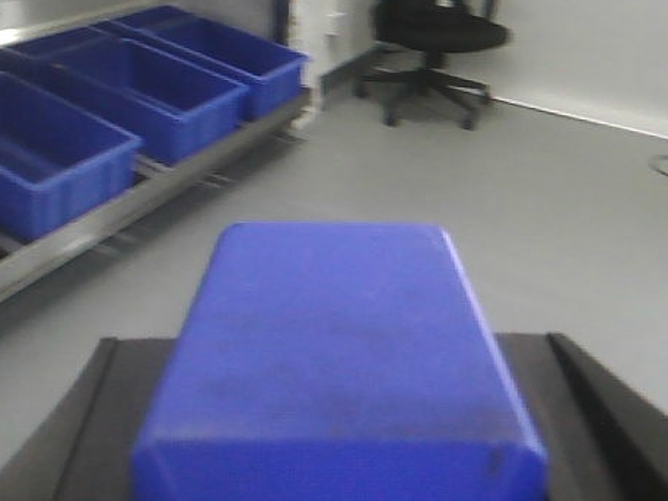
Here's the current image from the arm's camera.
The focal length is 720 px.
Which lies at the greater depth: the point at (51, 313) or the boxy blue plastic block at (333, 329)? The point at (51, 313)
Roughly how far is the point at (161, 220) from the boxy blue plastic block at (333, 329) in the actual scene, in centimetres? 212.9cm
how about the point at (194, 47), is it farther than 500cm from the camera No
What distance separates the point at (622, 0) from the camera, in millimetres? 2919mm
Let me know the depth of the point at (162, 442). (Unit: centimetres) 7.4cm
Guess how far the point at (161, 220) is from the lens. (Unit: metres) 2.158m
